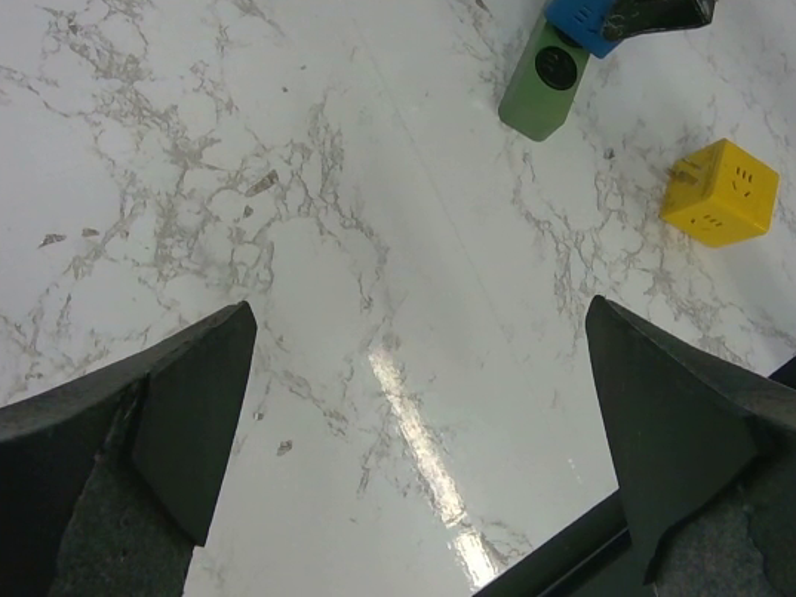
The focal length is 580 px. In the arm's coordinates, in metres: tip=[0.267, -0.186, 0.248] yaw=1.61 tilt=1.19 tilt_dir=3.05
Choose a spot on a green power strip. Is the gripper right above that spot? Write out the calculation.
Green power strip: pixel (540, 94)
Spot straight below the gripper: (306, 376)
Gap right in the image ≈ 0.158 m
Gap up in the image ≈ 0.210 m
Image right, in the arm's axes = (cos(yaw), sin(yaw)) = (cos(1.61), sin(1.61)) = (-0.039, 0.999)
Image up, in the arm's axes = (-sin(yaw), cos(yaw)) = (-0.999, -0.039)
Move = gap right · image right + gap up · image up = 0.158 · (-0.039, 0.999) + 0.210 · (-0.999, -0.039) = (-0.216, 0.150) m
Target = tip + move = (0.267, -0.186) + (-0.216, 0.150) = (0.051, -0.036) m
Distance to move = √((-0.216)² + 0.150²) = 0.263 m
Lined up (within 0.02 m)? 0.263 ≥ 0.02, so no
